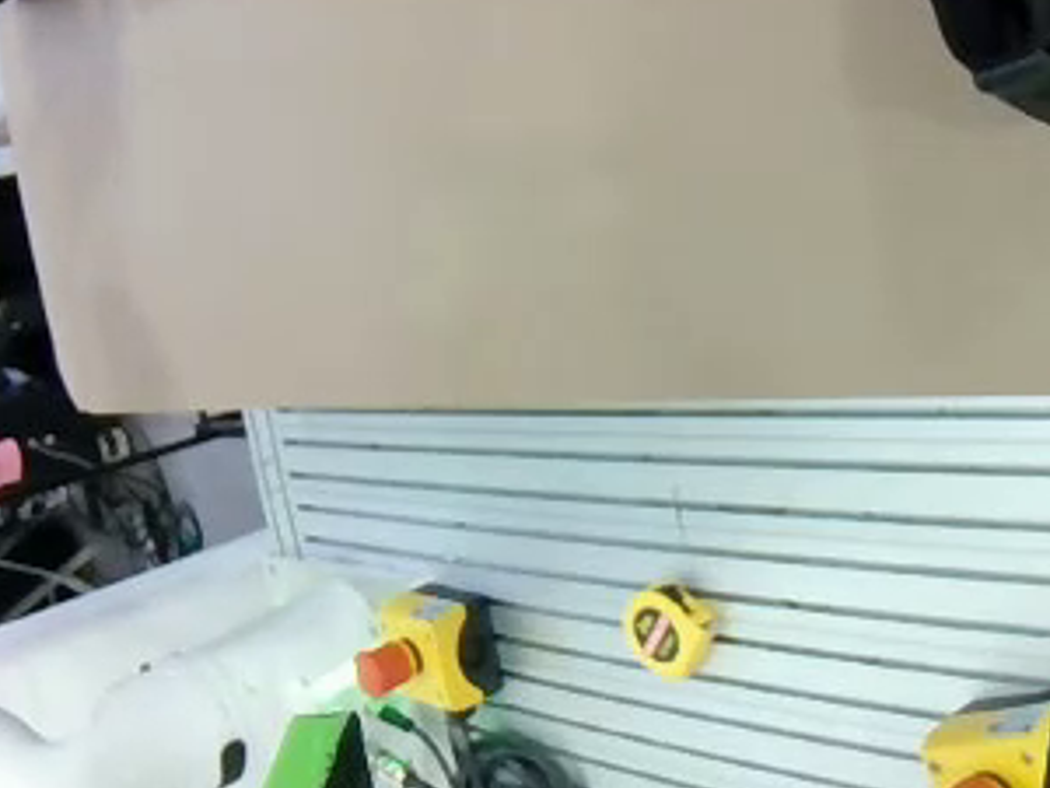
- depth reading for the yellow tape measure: 807 mm.
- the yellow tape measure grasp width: 59 mm.
